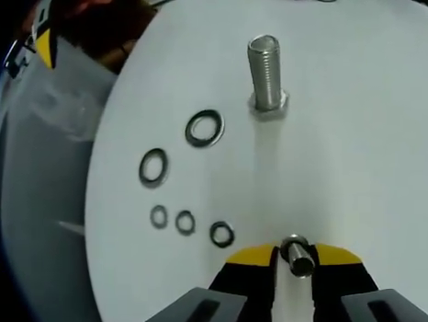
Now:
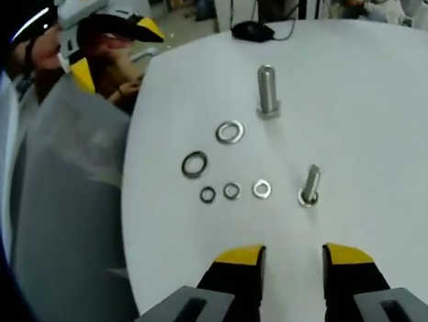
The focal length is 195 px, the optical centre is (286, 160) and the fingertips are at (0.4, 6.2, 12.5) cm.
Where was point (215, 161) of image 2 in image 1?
[177, 168]
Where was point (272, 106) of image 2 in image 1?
[273, 101]
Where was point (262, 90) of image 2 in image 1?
[255, 77]
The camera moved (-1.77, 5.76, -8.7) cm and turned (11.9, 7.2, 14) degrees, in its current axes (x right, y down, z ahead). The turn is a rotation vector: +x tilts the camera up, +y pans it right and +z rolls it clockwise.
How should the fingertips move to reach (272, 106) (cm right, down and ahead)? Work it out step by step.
Same point in image 1: (273, 101)
Lens distortion: small
Corrected for the turn = (273, 101) rotated by (-11.9, -7.2, -14) degrees = (240, 150)
Disparity in y = 150 − 106 = 44 px
Pixels from centre = 150 − 160 = -10 px
Depth = (focal length × move down − pixels from centre × move ahead) ÷ disparity = (195 × 5.76 − (-10) × (-8.7)) ÷ 44 = (1123.2 − 87) ÷ 44 = 1036.2 ÷ 44 = 23.6 cm
Right of the camera = (x − centre x) × depth ÷ focal length = (272 − 286) × 23.6 ÷ 195 = -1.7 cm
Down from the camera = (y − centre y) × depth ÷ focal length = (106 − 160) × 23.6 ÷ 195 = -6.5 cm
Offset = (right, down, depth) − fingertips = (-1.7, -6.5, 23.6) − (0.4, 6.2, 12.5) = (-2.1, -12.7, 11.1) cm
Between the fingers? no
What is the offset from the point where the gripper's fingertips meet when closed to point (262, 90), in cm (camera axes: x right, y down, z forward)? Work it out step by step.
Same point in image 1: (255, 77)
Lens distortion: small
Corrected for the turn = (255, 77) rotated by (-11.9, -7.2, -14) degrees = (218, 132)
Disparity in x = 218 − 262 = -44 px
Pixels from centre = 218 − 286 = -68 px
Depth = (focal length × move right − pixels from centre × move ahead) ÷ disparity = (195 × (-1.77) − (-68) × (-8.7)) ÷ (-44) = (-345.15 − 591.6) ÷ (-44) = -936.75 ÷ (-44) = 21.3 cm
Right of the camera ≈ -2.8 cm
Down from the camera ≈ -8.0 cm
Offset = (right, down, depth) − fingertips = (-2.8, -8.0, 21.3) − (0.4, 6.2, 12.5) = (-3.2, -14.2, 8.8) cm
Between the fingers? no
